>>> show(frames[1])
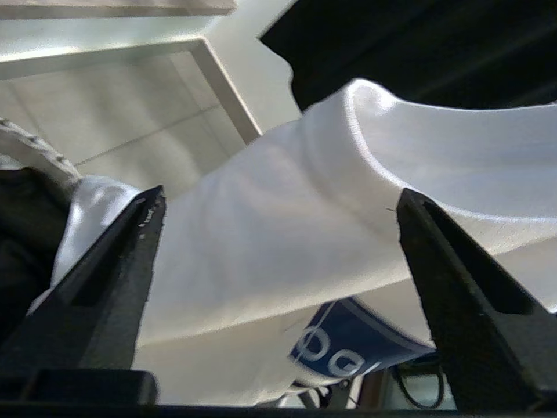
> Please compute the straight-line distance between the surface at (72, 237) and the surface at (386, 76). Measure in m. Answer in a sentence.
The distance separating the surface at (72, 237) and the surface at (386, 76) is roughly 0.559 m.
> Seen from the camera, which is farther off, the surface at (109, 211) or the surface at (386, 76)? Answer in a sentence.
Of the pair the surface at (109, 211) and the surface at (386, 76), the one farther out is the surface at (386, 76).
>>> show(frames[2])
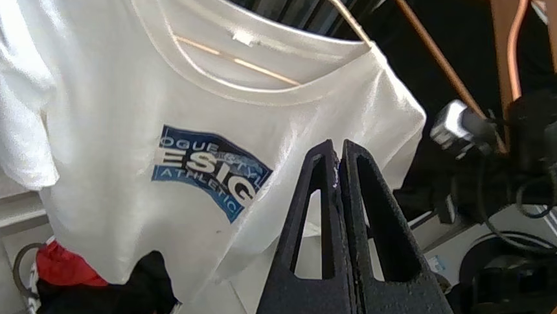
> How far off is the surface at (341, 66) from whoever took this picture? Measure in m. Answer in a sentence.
The camera is separated from the surface at (341, 66) by 0.407 m.
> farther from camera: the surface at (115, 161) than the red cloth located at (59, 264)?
no
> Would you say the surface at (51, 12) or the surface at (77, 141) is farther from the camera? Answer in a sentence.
Comparing the surface at (77, 141) and the surface at (51, 12), the more distant object is the surface at (77, 141).
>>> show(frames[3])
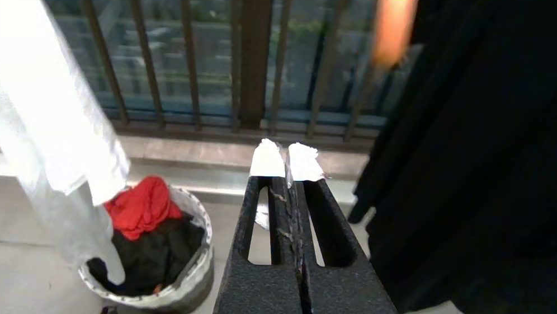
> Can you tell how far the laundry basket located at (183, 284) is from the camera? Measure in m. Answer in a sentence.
From the viewpoint of this photo, the laundry basket located at (183, 284) is 0.921 m away.
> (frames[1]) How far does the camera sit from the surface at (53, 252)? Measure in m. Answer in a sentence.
The surface at (53, 252) lies at roughly 0.449 m from the camera.
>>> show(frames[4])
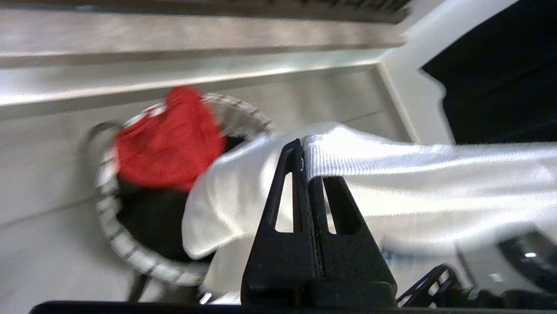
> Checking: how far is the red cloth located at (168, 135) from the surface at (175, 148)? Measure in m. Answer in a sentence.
The distance separating the red cloth located at (168, 135) and the surface at (175, 148) is roughly 0.028 m.
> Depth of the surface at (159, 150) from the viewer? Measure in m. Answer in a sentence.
Along the camera's viewing axis, the surface at (159, 150) is 0.493 m out.
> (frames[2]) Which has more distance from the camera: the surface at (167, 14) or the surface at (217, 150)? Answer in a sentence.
From the camera's viewpoint, the farther of the surface at (217, 150) and the surface at (167, 14) is the surface at (217, 150).
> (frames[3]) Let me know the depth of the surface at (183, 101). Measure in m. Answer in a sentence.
The depth of the surface at (183, 101) is 1.224 m.
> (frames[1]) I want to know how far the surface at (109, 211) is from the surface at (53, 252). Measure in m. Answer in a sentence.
The vector from the surface at (109, 211) to the surface at (53, 252) has a length of 0.095 m.
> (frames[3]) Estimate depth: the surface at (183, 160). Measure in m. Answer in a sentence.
The depth of the surface at (183, 160) is 1.240 m.
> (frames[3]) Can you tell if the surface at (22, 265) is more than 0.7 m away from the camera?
yes
